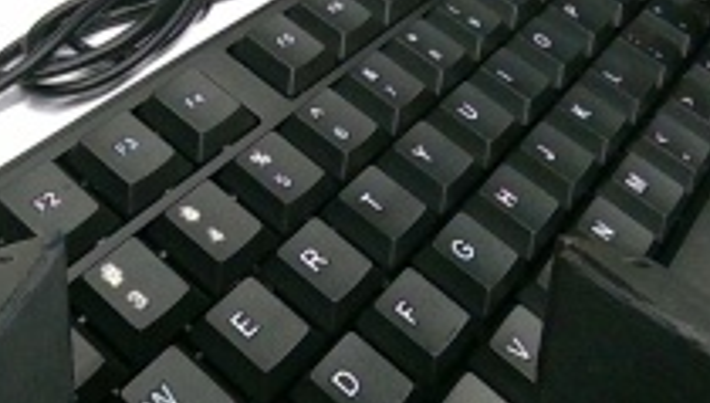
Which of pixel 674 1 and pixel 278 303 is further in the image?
pixel 674 1

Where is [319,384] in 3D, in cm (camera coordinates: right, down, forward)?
(-0.6, 3.0, 11.9)

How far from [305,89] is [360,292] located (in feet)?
0.17

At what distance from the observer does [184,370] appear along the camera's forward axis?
0.369 ft

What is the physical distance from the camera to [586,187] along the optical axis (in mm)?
172

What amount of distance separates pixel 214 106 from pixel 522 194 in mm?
66

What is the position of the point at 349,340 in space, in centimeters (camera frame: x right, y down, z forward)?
(-0.1, 2.4, 12.6)

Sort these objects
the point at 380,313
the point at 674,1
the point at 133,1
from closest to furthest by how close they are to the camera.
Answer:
1. the point at 380,313
2. the point at 133,1
3. the point at 674,1

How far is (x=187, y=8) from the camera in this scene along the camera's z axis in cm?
18.4

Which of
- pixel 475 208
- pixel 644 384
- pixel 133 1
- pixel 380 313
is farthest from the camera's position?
pixel 133 1

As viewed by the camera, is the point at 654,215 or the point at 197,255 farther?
the point at 654,215

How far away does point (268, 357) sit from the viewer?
0.389ft

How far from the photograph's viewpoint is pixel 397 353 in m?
0.13

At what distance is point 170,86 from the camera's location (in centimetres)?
14.7

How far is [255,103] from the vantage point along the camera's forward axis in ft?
0.51

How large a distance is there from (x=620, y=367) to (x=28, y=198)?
0.10 metres

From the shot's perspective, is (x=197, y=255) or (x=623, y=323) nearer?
(x=623, y=323)

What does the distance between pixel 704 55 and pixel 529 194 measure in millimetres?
86

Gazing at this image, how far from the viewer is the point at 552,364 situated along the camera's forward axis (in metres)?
0.09

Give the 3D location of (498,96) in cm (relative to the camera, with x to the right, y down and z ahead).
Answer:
(3.2, -2.4, 17.7)

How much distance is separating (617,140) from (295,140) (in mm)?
78

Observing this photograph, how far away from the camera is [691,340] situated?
0.238 feet

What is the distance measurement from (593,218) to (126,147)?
9.7 centimetres
